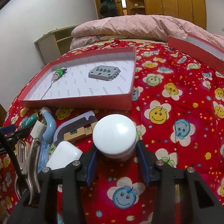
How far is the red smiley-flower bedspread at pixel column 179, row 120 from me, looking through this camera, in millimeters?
123mm from the camera.
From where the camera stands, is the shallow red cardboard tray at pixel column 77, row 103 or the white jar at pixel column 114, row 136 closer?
I'd say the white jar.
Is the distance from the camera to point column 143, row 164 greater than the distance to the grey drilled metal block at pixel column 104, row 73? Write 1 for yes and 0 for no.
0
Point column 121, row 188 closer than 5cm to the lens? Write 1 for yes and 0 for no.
0
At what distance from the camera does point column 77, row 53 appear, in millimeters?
Estimated at 424mm.
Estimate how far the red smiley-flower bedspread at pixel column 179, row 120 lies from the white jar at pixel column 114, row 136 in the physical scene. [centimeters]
About 9.5cm, straight-line.
